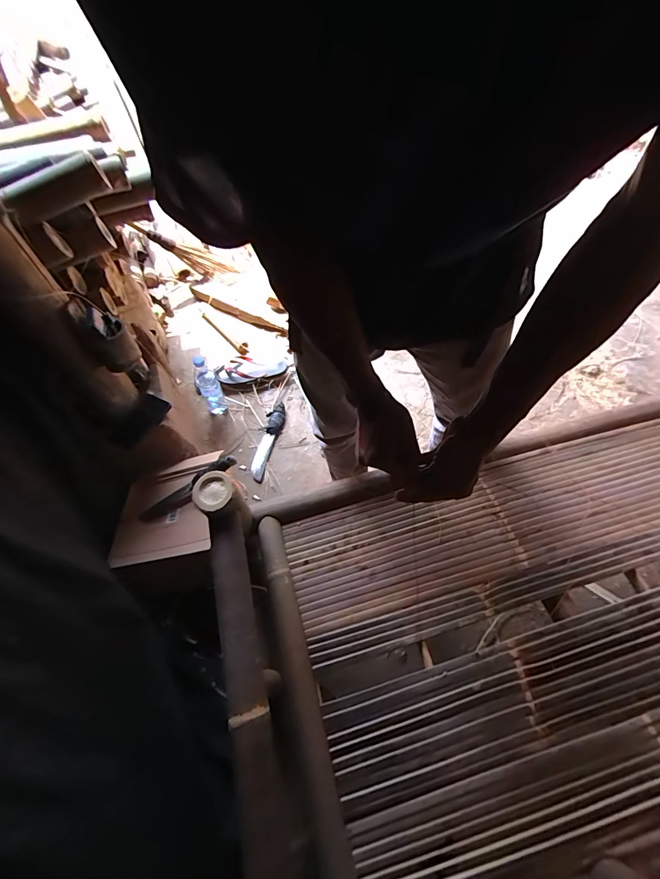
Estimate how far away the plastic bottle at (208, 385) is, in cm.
125.6
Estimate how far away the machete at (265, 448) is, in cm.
126.6
